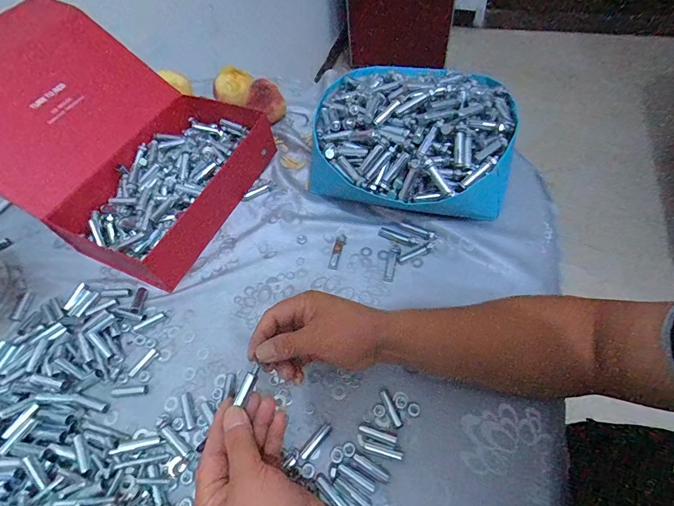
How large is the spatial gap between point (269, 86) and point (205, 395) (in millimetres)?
495

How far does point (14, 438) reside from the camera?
0.374m

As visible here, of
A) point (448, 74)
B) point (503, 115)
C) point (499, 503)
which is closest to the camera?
point (499, 503)

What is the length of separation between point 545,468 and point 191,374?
15.32 inches

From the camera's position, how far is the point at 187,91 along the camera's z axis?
0.698 m

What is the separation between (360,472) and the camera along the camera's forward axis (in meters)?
0.352

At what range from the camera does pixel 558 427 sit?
1.181ft

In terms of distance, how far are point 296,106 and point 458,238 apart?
16.18 inches

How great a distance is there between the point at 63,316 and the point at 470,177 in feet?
1.817

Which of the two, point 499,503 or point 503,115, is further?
point 503,115

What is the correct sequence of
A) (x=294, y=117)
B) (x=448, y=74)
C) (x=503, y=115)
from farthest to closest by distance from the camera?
(x=294, y=117)
(x=448, y=74)
(x=503, y=115)

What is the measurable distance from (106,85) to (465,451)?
69.7 cm

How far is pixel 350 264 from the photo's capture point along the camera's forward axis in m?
0.491

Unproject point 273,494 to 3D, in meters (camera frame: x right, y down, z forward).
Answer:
(-0.047, 0.178, 0.265)

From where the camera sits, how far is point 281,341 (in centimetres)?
33.7

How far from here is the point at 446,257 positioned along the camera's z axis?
18.98 inches

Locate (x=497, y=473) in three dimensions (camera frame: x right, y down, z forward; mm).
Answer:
(157, 215, 350)

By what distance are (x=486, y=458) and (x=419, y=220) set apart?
0.959 feet

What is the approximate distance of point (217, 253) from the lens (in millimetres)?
518

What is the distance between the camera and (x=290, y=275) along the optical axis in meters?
0.490

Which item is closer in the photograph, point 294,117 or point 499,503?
point 499,503

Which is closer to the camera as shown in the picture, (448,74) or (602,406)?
(602,406)

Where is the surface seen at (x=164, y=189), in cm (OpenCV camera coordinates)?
(-24.1, -8.8, 50.3)
